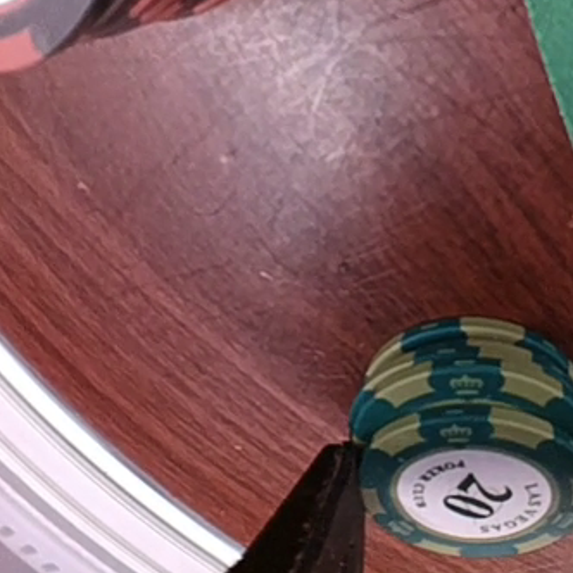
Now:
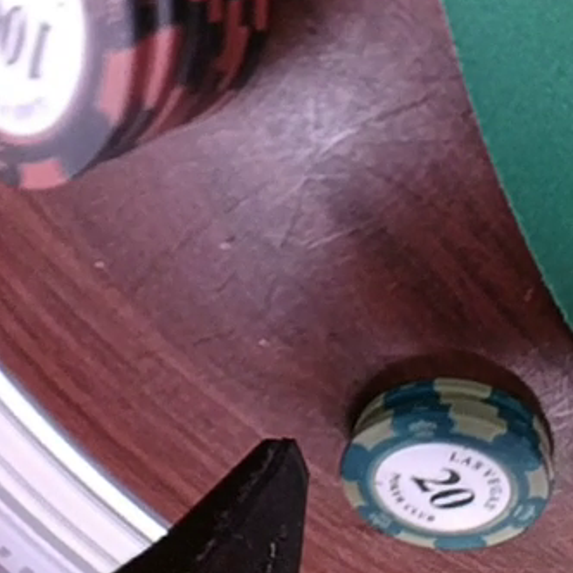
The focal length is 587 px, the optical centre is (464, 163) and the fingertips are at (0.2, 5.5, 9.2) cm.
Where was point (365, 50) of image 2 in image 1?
out of view
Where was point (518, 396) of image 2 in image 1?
[554, 338]
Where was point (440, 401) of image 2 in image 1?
[468, 342]
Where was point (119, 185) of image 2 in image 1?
[107, 91]
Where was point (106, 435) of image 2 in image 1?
[87, 383]
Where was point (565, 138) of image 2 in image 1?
out of view
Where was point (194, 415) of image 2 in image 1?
[183, 358]
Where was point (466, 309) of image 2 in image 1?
[502, 236]
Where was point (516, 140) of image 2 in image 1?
out of view
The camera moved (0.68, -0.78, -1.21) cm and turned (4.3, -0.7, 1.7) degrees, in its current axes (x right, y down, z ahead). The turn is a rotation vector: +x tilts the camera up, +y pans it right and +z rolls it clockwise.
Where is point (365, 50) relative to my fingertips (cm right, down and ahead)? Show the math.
In image 1: out of view, so can't triangulate
Depth ~ 8.7 cm
Right of the camera = (x - centre x) * depth / focal length = (365 - 464) * 8.7 / 587 = -1.5 cm
Down from the camera = (y - centre y) * depth / focal length = (50 - 163) * 8.7 / 587 = -1.7 cm
From the fingertips = (right, down, depth) - fingertips = (-1.5, -1.7, 8.7) - (0.2, 5.5, 9.2) = (-1.7, -7.2, -0.5) cm
Between the fingers? no
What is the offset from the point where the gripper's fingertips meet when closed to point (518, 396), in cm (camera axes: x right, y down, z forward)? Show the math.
In image 1: (554, 338)
Lens distortion: large, but it mostly cancels out here
With the camera's turn undone = (554, 338) rotated by (-4.3, 0.7, -1.7) degrees = (570, 385)
Shift in x = 570 - 518 = 52 px
Pixels from centre = 570 - 464 = 106 px
Depth = (focal length * move right - pixels from centre * move ahead) / shift = (587 * 0.68 - 106 * (-1.21)) / 52 = (399.16 - (-128.26)) / 52 = 527.42 / 52 = 10.1 cm
Right of the camera ~ 1.0 cm
Down from the camera ~ 4.2 cm
From the fingertips = (right, down, depth) - fingertips = (1.0, 4.2, 10.1) - (0.2, 5.5, 9.2) = (0.8, -1.3, 0.9) cm
Between the fingers? maybe
